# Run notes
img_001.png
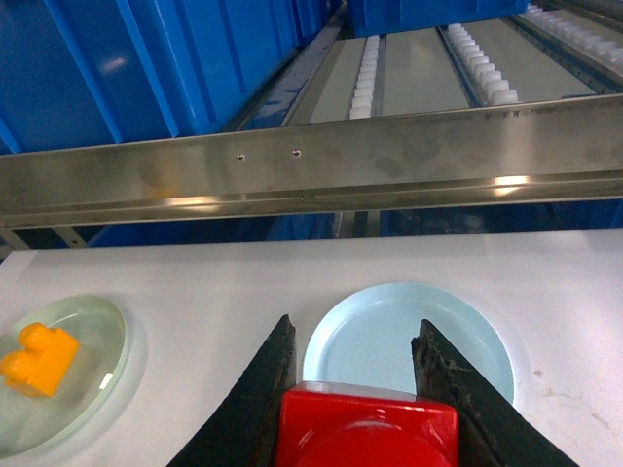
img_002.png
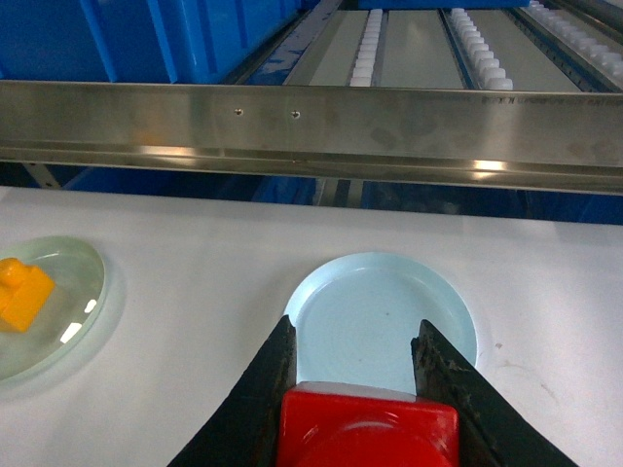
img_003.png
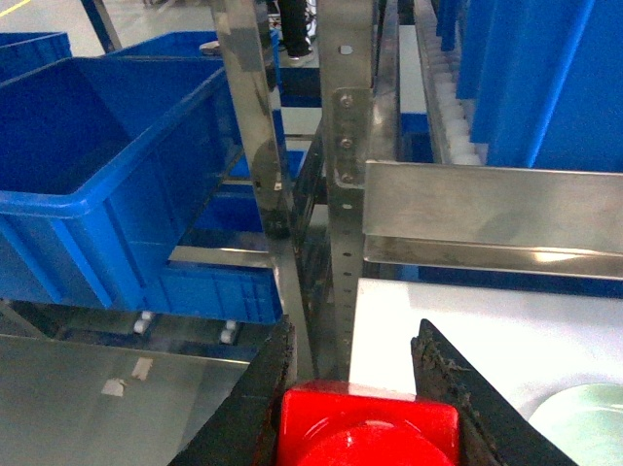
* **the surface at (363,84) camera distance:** 13.4 inches
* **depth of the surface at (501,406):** 2.7 inches
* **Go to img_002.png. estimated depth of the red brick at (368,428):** 2.6 inches
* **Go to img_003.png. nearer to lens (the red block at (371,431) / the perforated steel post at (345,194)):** the red block
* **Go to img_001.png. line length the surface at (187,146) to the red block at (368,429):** 14.7 inches
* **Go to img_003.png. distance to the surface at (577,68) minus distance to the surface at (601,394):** -4.1 inches
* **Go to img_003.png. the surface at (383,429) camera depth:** 2.6 inches
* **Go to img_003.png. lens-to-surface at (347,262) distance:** 20.5 inches
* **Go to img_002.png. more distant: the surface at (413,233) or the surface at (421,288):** the surface at (413,233)
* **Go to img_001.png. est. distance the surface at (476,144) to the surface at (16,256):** 27.4 inches
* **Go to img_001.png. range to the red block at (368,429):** 2.6 inches
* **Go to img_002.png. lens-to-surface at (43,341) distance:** 15.5 inches
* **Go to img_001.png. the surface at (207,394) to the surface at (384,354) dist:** 7.1 inches
